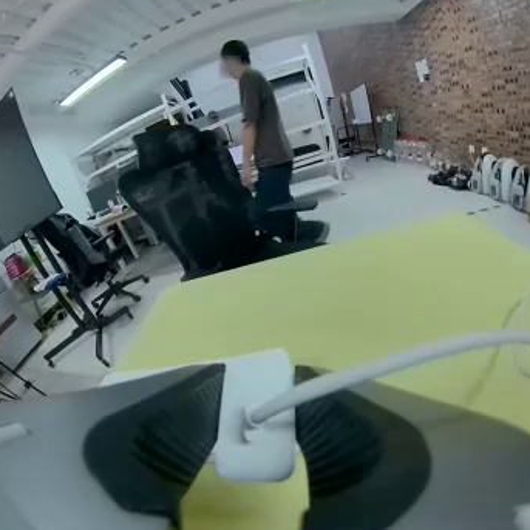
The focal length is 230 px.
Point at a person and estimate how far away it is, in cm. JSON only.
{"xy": [260, 139], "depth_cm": 125.2}
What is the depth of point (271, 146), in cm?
125.7
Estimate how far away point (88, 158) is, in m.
3.275
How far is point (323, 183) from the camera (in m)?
2.943
